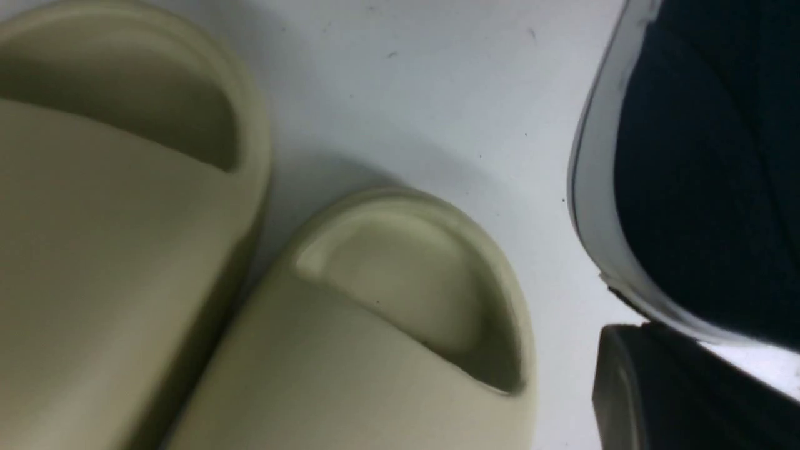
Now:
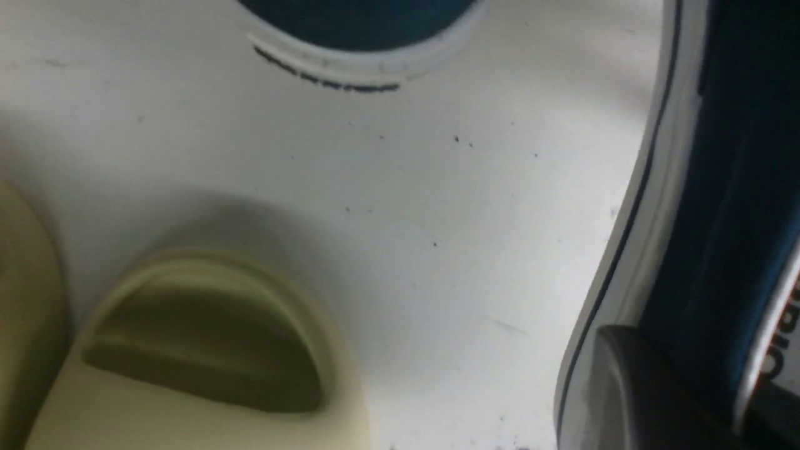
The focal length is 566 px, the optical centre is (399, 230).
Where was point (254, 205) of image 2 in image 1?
[462, 162]
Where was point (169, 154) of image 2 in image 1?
[393, 88]
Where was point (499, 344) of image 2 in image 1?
hidden
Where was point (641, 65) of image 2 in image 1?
out of view
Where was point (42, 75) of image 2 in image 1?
out of view
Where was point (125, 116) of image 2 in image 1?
[361, 37]
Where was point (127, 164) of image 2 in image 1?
[349, 86]
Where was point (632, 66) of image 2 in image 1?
out of view
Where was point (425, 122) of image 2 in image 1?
hidden
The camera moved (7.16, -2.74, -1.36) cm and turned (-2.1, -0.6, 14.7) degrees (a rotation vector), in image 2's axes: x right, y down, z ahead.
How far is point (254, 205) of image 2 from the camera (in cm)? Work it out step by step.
Same point in image 1: (462, 162)
Lens distortion: small
With the camera's turn undone = (462, 162) rotated by (2.1, 0.6, -14.7) degrees = (446, 126)
Parallax in x = 446 - 254 = 192 px
Pixels from centre = 446 - 399 = 47 px
Depth = (focal length * move right - pixels from centre * move ahead) / parallax = (566 * 7.16 - 47 * (-1.36)) / 192 = (4052.56 - (-63.92)) / 192 = 4116.48 / 192 = 21.4 cm
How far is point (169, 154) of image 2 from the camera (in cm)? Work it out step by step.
Same point in image 1: (393, 88)
Lens distortion: small
With the camera's turn undone = (393, 88) rotated by (2.1, 0.6, -14.7) degrees = (360, 72)
Parallax in x = 360 - 169 = 191 px
Pixels from centre = 360 - 399 = -39 px
Depth = (focal length * move right - pixels from centre * move ahead) / parallax = (566 * 7.16 - (-39) * (-1.36)) / 191 = (4052.56 - 53.04) / 191 = 3999.52 / 191 = 20.9 cm
